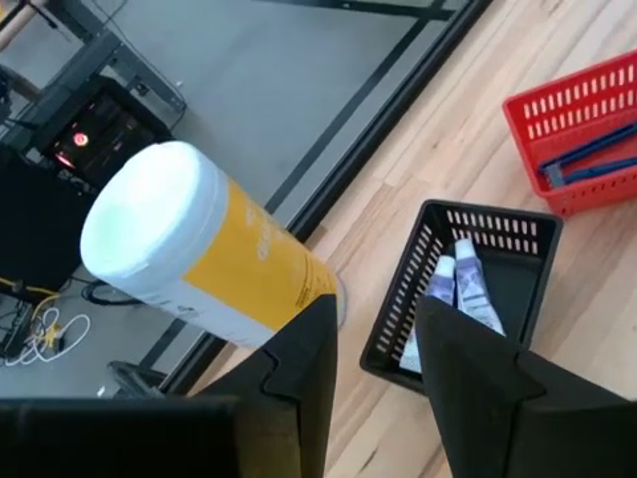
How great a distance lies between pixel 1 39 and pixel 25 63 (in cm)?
142.5

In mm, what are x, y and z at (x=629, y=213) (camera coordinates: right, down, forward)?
(251, -21, 332)

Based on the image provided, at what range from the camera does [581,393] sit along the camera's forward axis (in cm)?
5.7

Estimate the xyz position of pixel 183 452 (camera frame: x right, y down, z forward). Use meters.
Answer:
(-0.011, 0.018, 0.036)

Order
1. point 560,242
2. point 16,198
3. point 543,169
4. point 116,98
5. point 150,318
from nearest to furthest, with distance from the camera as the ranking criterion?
point 560,242 < point 543,169 < point 150,318 < point 16,198 < point 116,98

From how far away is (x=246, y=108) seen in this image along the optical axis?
2270 millimetres

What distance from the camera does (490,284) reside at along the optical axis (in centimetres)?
35.9

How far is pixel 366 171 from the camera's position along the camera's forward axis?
49.6 centimetres

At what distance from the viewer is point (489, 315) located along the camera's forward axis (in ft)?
1.091

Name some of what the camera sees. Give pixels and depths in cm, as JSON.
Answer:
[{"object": "black basket", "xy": [510, 287], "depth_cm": 35.0}, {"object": "red basket", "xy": [629, 126], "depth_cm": 35.4}]

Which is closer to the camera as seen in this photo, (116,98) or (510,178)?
(510,178)

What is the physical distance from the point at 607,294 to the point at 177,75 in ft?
9.731

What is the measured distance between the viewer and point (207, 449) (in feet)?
0.118

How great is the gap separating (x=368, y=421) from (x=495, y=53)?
421mm

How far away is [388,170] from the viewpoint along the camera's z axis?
48.0 centimetres

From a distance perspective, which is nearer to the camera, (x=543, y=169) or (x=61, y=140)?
(x=543, y=169)

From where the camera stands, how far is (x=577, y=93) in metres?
0.364

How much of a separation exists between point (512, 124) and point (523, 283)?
0.447ft
